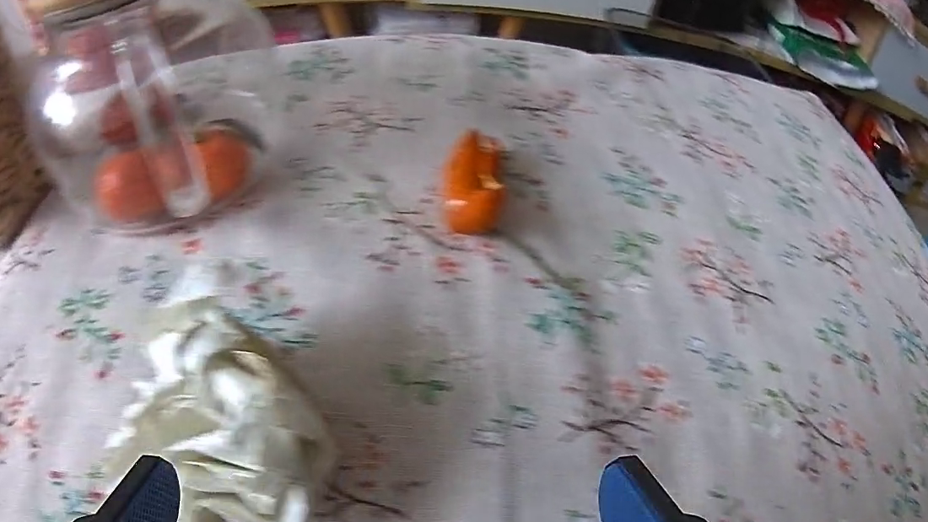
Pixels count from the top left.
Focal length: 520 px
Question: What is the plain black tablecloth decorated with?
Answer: It's not black; it's pale with a floral pattern.

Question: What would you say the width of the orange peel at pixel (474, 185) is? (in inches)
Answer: 1.1 inches

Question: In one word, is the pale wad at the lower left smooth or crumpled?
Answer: Crumpled

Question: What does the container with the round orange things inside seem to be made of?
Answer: It seems to be made of clear glass or plastic.

